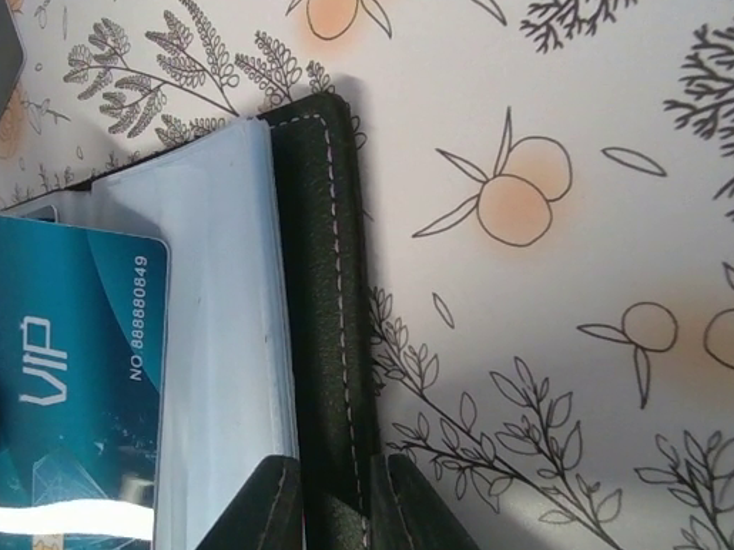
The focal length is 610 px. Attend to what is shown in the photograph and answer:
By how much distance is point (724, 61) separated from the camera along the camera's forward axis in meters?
0.068

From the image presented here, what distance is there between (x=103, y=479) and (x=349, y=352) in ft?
0.233

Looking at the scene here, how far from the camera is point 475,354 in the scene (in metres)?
0.088

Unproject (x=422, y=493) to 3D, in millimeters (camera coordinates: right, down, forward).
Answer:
(7, 27, 78)

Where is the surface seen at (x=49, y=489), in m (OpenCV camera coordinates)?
(-0.072, 0.048, 0.133)

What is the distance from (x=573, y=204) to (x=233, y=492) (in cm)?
7.4

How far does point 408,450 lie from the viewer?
97mm

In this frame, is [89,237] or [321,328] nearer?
[321,328]

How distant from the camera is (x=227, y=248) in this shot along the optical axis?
10.6 cm

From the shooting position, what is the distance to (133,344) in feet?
0.408

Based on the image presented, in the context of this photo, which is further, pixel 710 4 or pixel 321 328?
pixel 321 328

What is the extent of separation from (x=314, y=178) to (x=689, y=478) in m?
0.066

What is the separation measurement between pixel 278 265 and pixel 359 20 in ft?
0.137

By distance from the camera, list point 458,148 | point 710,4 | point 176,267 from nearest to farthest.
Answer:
point 710,4, point 458,148, point 176,267

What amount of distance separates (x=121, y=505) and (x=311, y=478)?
0.054 metres

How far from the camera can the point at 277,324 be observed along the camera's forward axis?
0.099m

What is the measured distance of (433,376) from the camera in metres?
0.093

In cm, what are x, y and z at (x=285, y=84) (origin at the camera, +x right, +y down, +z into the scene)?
(-1.5, -3.4, 10.9)

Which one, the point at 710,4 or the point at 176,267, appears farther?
the point at 176,267

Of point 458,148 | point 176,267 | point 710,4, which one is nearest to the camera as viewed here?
point 710,4

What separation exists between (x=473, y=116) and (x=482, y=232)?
0.016 metres

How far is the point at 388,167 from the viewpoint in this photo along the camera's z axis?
3.78 inches

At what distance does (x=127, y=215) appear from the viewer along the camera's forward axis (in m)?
0.130
